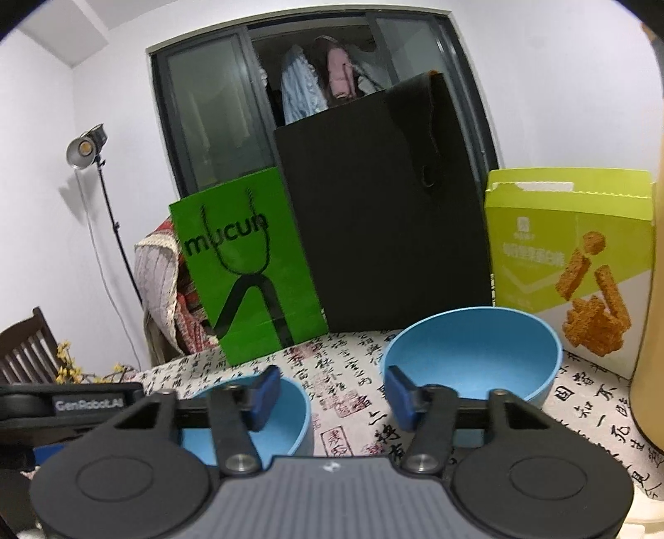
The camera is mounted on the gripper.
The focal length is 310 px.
The z-distance from the camera to the surface at (233, 150) is 1.78 m.
In this image, the depth of the surface at (270, 141) is roughly 1.80 m.
The segment joining the surface at (269, 62) and the surface at (422, 44) has a length of 1.34 m.
The surface at (270, 141) and the surface at (233, 150) are 0.25 m apart.
